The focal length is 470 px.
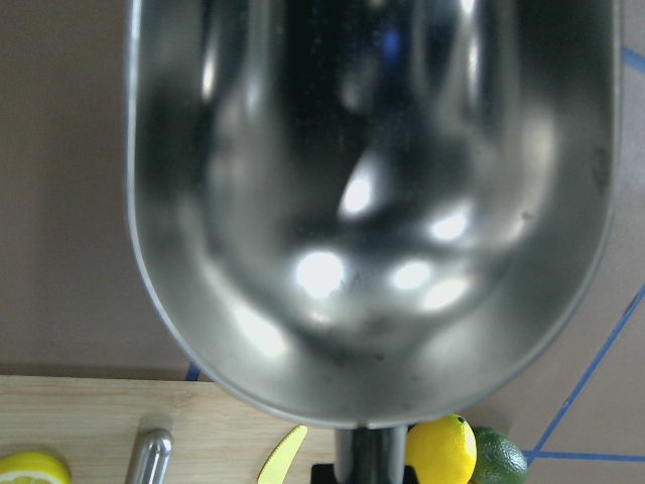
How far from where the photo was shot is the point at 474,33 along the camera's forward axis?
0.416 ft

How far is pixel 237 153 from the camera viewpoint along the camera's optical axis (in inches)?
4.90

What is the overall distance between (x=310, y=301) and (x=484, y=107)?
7.2 cm

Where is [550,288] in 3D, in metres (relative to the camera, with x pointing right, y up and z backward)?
(0.062, -0.013, -0.128)

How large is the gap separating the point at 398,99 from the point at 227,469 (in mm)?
363

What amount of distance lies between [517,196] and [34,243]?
28.3 centimetres

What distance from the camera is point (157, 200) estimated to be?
12.3 centimetres

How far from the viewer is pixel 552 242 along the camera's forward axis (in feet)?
0.428

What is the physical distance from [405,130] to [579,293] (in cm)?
6.6

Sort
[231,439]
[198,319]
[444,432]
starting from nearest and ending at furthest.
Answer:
1. [198,319]
2. [231,439]
3. [444,432]

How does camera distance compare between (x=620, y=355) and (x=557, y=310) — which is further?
(x=620, y=355)

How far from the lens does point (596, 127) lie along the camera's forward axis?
132 millimetres

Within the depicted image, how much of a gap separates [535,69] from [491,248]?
52 millimetres

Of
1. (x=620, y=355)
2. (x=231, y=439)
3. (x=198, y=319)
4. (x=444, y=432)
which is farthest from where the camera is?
(x=620, y=355)

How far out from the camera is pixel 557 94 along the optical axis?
0.432ft

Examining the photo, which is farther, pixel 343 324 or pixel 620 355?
pixel 620 355

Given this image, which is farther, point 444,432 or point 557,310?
point 444,432

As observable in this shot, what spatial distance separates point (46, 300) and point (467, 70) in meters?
0.298

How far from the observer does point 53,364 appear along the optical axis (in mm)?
327

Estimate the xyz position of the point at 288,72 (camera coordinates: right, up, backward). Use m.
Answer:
(-0.009, 0.044, -0.123)

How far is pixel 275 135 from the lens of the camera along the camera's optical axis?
124 mm

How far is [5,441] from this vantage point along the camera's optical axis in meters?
0.324

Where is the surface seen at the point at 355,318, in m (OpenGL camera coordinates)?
(0.008, -0.020, -0.120)
